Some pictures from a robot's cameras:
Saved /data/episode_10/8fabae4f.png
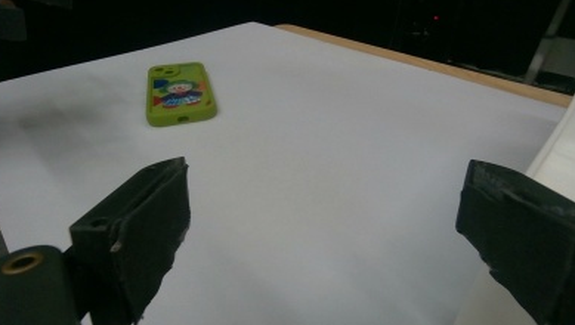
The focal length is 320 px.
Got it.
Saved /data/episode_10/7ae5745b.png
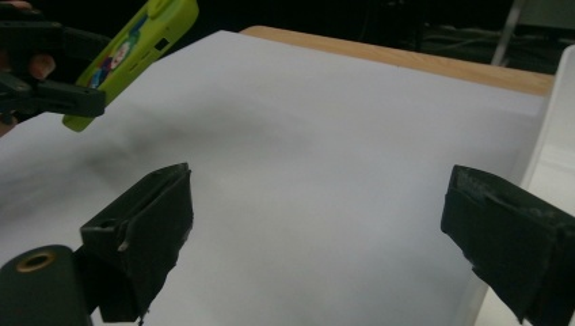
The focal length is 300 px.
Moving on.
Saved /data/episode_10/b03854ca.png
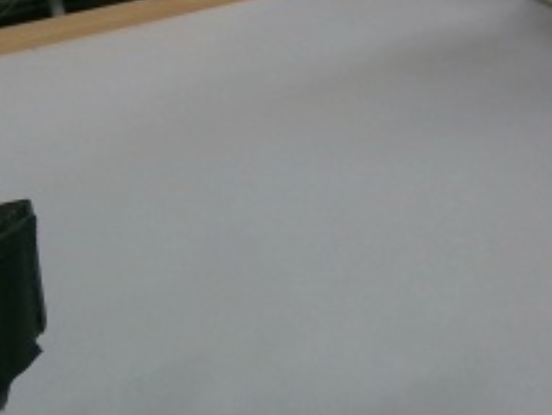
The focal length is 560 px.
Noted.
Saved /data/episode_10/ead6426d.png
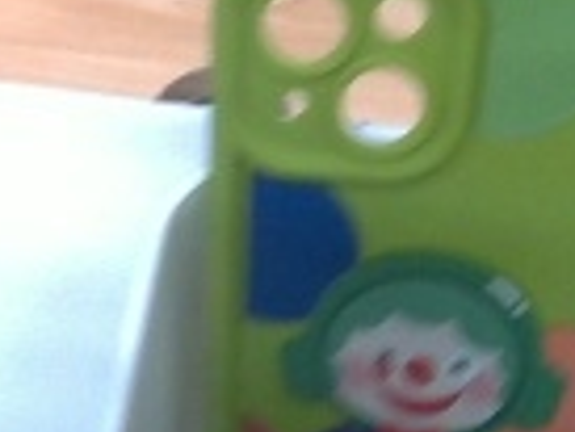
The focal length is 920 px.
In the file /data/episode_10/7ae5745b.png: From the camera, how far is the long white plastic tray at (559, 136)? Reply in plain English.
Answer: The camera depth at the long white plastic tray at (559, 136) is 0.256 m.
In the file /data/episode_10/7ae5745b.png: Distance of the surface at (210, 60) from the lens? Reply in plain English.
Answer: Looking through the camera, the surface at (210, 60) is about 0.518 m away.
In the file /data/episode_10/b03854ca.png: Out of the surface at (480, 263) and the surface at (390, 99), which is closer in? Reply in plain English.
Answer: Comparing the surface at (480, 263) and the surface at (390, 99), the smaller distance from the camera belongs to the surface at (480, 263).
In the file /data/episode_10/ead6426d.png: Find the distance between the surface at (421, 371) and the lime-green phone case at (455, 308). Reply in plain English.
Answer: Going straight from the surface at (421, 371) to the lime-green phone case at (455, 308) covers 0.014 m.
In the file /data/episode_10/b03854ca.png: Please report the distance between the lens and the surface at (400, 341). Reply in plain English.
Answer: The estimated depth of the surface at (400, 341) from the camera is 0.214 m.
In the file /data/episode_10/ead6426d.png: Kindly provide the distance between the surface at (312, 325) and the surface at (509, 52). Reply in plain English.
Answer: The direct distance between the surface at (312, 325) and the surface at (509, 52) works out to 0.060 m.
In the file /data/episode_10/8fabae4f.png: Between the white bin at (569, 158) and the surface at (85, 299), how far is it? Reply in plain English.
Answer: Going straight from the surface at (85, 299) to the white bin at (569, 158) covers 0.373 m.
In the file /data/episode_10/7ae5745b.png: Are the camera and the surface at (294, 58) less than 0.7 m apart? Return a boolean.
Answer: True
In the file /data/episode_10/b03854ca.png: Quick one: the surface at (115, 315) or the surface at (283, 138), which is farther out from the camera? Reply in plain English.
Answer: Looking at the surface at (283, 138) and the surface at (115, 315), the one further back is the surface at (283, 138).
